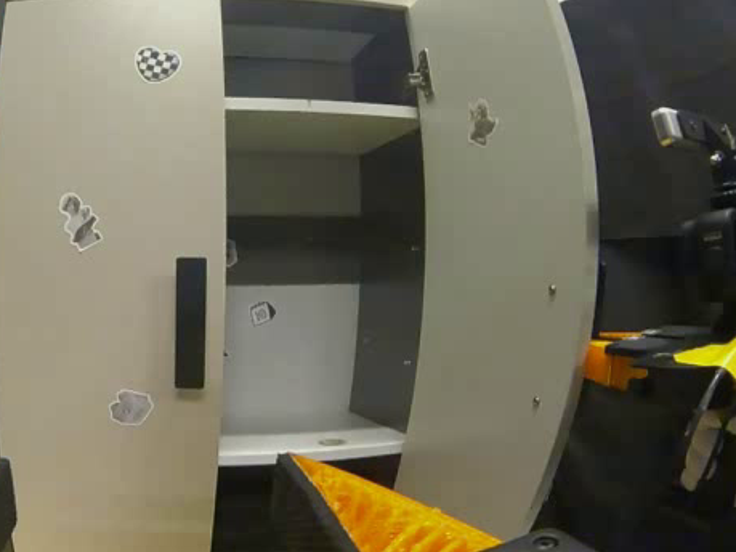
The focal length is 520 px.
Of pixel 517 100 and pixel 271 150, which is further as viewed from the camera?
pixel 271 150

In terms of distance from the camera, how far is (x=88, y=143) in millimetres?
431

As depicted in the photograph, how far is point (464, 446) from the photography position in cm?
48.7

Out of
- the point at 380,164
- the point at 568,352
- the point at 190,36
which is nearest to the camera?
the point at 568,352

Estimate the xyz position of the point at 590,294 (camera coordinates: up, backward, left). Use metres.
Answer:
(-0.017, -0.348, -0.165)

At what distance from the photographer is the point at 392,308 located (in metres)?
0.71

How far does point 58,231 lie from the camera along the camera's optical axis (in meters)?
0.42

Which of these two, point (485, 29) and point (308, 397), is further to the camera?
point (308, 397)

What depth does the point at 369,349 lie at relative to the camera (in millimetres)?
793

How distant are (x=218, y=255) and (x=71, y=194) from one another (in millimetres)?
164

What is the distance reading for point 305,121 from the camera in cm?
56.8

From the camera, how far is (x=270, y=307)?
789 millimetres

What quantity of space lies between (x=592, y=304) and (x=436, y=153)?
272mm

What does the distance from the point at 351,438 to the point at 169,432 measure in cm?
24.9

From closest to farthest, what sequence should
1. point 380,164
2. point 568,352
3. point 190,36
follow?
1. point 568,352
2. point 190,36
3. point 380,164

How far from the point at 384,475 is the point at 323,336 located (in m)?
0.28

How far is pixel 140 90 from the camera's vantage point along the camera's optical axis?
44.8 cm

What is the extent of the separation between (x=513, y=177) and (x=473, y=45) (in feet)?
0.48

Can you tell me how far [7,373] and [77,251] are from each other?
16.7 centimetres

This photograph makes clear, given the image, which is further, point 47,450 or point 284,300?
point 284,300

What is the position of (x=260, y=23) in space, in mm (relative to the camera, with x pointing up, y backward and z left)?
(369, -583, 112)

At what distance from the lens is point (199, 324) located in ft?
1.54

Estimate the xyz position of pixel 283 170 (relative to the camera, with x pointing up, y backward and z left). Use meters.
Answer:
(0.185, -0.777, 0.127)
